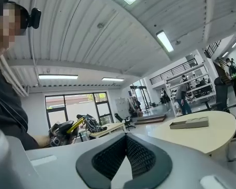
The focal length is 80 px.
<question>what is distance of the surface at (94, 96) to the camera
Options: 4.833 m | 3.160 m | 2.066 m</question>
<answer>4.833 m</answer>
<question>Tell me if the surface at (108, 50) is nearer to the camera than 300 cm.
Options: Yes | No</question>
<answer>Yes</answer>
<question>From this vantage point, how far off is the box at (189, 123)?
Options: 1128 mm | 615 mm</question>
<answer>615 mm</answer>
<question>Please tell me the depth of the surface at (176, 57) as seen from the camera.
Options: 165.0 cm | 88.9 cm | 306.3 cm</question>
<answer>306.3 cm</answer>
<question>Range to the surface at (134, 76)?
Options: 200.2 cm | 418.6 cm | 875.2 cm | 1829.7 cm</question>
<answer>418.6 cm</answer>
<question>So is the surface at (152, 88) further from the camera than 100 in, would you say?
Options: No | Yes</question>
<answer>Yes</answer>
